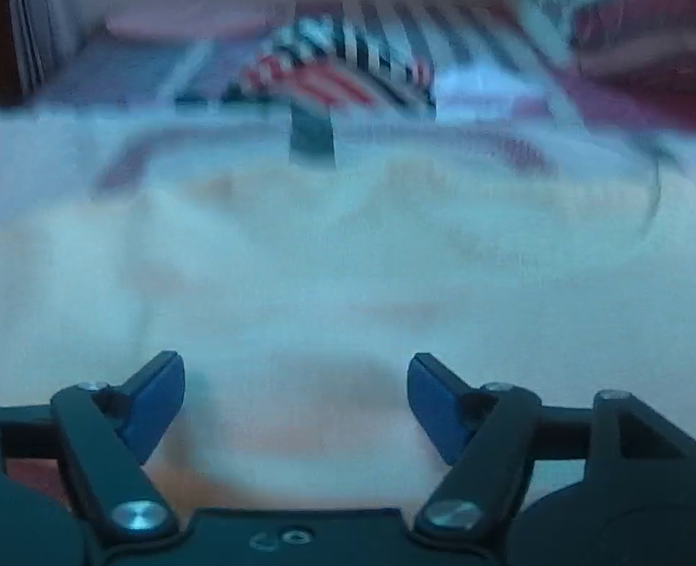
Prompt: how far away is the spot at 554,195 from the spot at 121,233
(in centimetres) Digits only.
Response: 21.6

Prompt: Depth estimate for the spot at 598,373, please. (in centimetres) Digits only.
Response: 17.8

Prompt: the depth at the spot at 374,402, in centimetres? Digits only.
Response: 17.0

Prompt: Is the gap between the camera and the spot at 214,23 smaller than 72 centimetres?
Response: no

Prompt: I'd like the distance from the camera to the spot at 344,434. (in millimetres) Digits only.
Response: 160

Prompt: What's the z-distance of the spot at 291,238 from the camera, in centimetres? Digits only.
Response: 23.1

